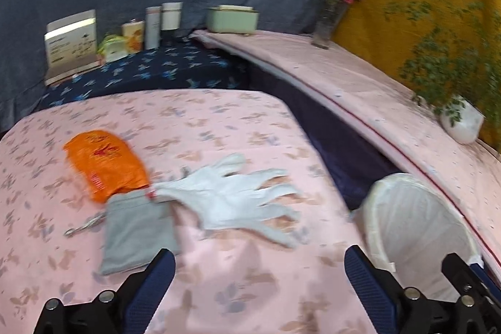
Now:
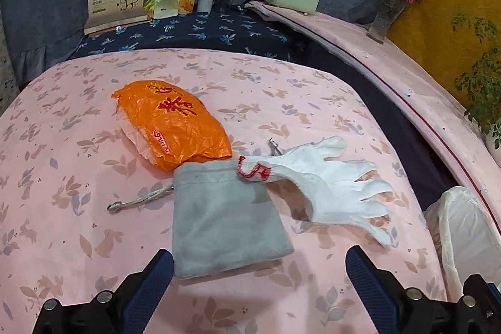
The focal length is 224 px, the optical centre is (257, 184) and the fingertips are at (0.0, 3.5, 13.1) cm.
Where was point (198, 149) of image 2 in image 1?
[122, 183]
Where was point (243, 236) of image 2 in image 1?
[144, 243]
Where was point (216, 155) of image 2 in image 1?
[136, 186]
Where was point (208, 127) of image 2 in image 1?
[128, 165]
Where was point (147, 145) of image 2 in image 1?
[87, 185]
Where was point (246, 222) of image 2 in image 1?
[148, 234]
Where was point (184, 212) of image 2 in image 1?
[111, 231]
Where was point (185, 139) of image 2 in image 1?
[112, 176]
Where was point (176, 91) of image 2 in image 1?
[109, 137]
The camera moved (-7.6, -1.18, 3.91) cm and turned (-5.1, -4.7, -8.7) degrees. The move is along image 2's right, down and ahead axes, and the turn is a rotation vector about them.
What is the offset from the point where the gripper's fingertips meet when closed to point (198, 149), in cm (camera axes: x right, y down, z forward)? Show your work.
Match in image 1: (122, 183)
Lens distortion: too large to triangulate
Depth by eye ≈ 17.7 cm
Right of the camera ≈ -4.8 cm
Down from the camera ≈ -2.9 cm
From the fingertips = (right, down, depth) - fingertips = (-4.8, -2.9, 17.7) - (0.0, 3.5, 13.1) = (-4.8, -6.4, 4.6) cm
Is that point where the fingertips would close? no
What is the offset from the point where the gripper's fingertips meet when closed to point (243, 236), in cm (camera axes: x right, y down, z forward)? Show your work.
Match in image 1: (144, 243)
Lens distortion: too large to triangulate
Depth by eye ≈ 13.8 cm
Right of the camera = (x - centre x) · depth / focal length = (243 - 257) · 13.8 / 224 = -0.9 cm
Down from the camera = (y - centre y) · depth / focal length = (236 - 184) · 13.8 / 224 = 3.2 cm
From the fingertips = (right, down, depth) - fingertips = (-0.9, 3.2, 13.8) - (0.0, 3.5, 13.1) = (-0.9, -0.3, 0.7) cm
Is that point where the fingertips would close? maybe
